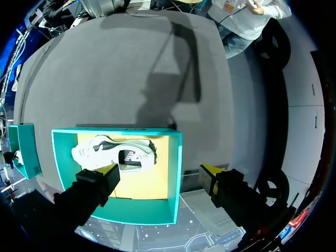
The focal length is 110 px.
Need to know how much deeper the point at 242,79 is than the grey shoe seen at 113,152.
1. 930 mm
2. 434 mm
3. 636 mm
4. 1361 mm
1. 930 mm
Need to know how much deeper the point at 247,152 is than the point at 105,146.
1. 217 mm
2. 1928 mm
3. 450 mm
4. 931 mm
4. 931 mm
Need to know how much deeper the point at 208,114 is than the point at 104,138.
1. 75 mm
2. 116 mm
1. 75 mm
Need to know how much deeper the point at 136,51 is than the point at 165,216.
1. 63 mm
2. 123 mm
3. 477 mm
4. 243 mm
1. 63 mm
